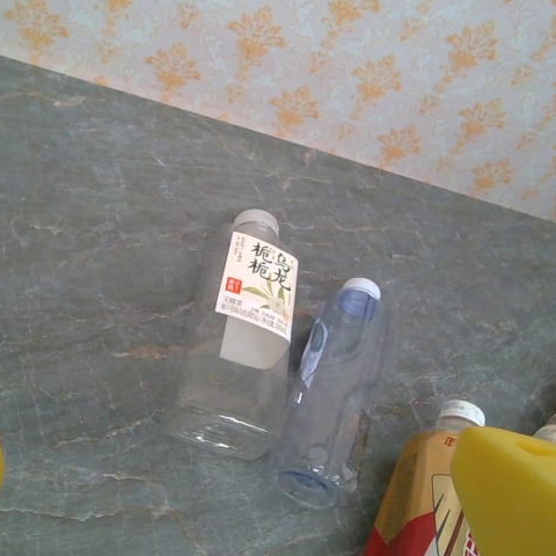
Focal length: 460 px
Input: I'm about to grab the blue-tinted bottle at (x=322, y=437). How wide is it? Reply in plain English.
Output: Probably around 5.2cm.
